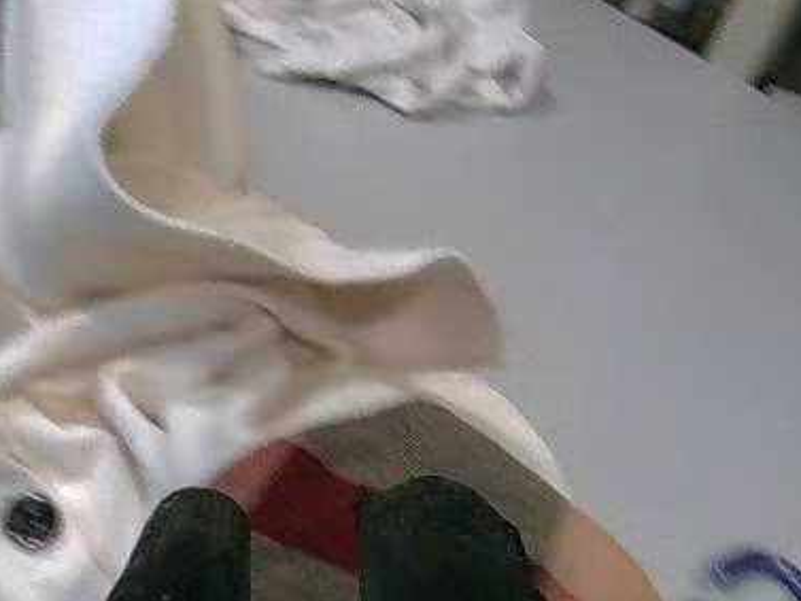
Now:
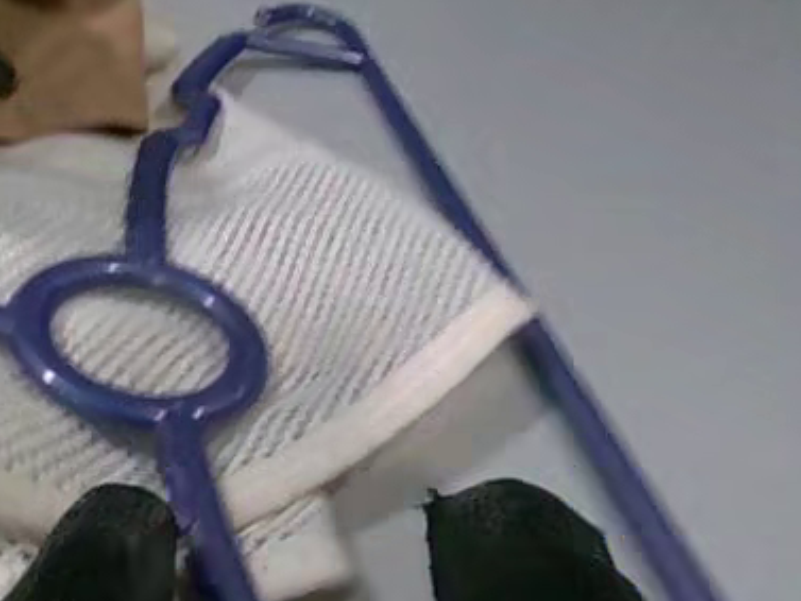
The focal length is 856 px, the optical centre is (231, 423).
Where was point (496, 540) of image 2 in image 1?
on the gripper
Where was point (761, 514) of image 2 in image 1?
out of view
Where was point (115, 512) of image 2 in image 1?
on the gripper
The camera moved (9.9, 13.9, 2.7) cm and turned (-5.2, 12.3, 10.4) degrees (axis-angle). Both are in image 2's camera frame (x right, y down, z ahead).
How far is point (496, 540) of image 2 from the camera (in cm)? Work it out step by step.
Match in image 1: it moves with the camera, so can't triangulate
Depth ≈ 8.7 cm
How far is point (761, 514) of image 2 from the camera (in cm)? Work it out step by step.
Match in image 1: out of view, so can't triangulate
Depth ≈ 15.0 cm
